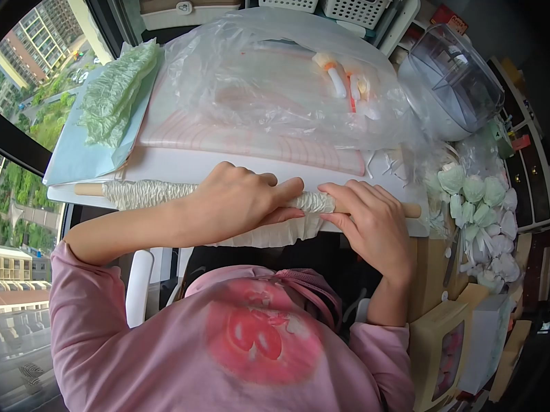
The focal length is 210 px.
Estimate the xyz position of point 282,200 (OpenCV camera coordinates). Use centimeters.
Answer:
(0.7, -0.6, 20.3)

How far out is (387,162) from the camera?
35.7 centimetres

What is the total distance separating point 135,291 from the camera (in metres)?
0.357

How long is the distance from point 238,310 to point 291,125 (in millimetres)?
278

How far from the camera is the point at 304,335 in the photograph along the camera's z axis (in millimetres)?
234

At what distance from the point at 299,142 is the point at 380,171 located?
0.523ft

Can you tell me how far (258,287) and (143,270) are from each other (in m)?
0.253

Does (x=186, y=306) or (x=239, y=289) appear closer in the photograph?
(x=186, y=306)

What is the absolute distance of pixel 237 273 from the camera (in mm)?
457

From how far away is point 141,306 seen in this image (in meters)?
0.350

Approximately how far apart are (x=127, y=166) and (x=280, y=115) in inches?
10.24

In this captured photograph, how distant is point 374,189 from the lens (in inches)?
8.90

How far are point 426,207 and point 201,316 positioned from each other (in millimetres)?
432

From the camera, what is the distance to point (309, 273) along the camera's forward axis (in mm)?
488

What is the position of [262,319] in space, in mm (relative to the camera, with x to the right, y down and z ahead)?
(-14, 149, 251)

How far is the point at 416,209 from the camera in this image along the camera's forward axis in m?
0.233

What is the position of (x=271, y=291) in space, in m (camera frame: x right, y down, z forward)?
(-0.004, 0.152, 0.357)

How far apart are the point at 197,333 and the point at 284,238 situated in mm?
165

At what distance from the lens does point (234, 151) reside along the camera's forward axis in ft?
0.997
